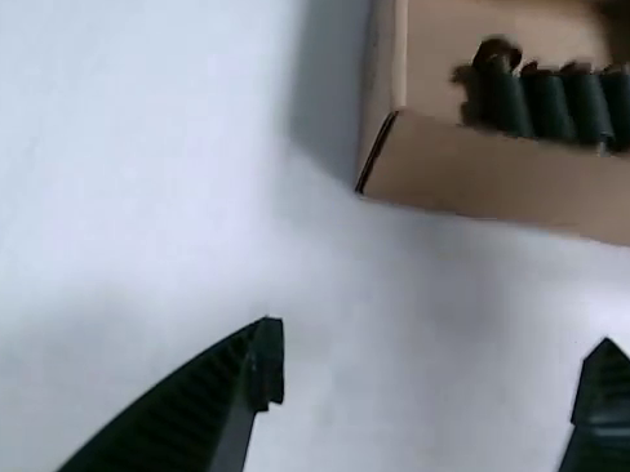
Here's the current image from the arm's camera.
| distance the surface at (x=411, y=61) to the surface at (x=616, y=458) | 21.0 cm |
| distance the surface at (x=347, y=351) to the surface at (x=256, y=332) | 8.2 cm |
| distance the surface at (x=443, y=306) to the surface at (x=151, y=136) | 12.8 cm |
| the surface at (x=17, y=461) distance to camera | 16.2 cm |
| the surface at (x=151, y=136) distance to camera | 22.5 cm |
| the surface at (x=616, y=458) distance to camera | 8.7 cm |
